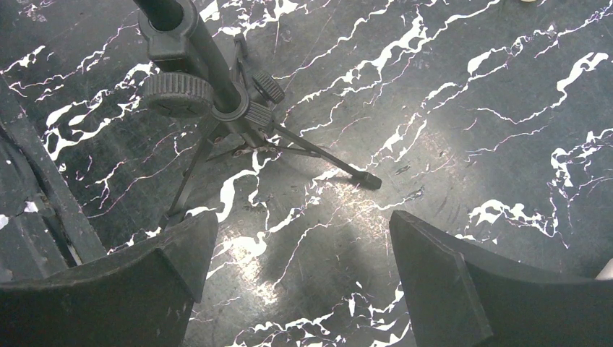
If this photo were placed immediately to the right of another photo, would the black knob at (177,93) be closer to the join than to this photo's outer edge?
yes
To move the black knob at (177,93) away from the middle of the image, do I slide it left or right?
left
